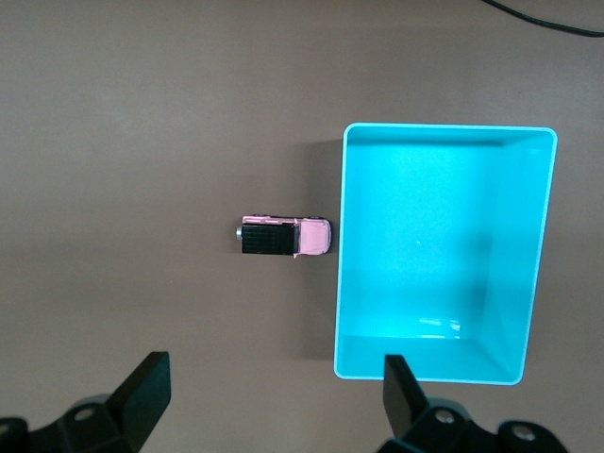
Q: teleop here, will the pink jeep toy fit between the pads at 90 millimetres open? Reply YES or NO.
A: YES
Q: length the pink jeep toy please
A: 121 millimetres
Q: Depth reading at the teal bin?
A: 483 millimetres
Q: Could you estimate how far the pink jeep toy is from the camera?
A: 474 millimetres
